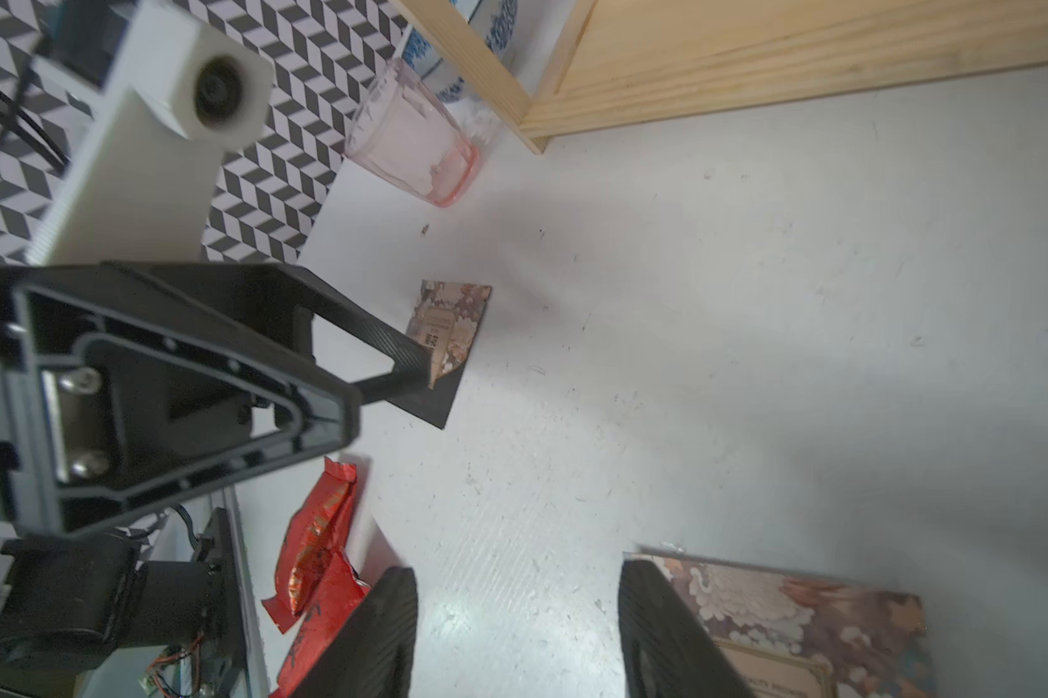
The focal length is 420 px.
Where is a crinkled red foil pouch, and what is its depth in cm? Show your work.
Position in the image: (317, 533)
Edge pixels: (284, 537), (332, 553)
Apparent size = √((332 - 284)² + (553 - 537)²) = 51 px
Physical size ≈ 3.1 cm
Distance from the camera = focal length · physical size / apparent size = 420 · 3.1 / 51 = 25.5 cm
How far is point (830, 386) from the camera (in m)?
0.129
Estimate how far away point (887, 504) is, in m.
0.113
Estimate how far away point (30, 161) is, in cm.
47.2
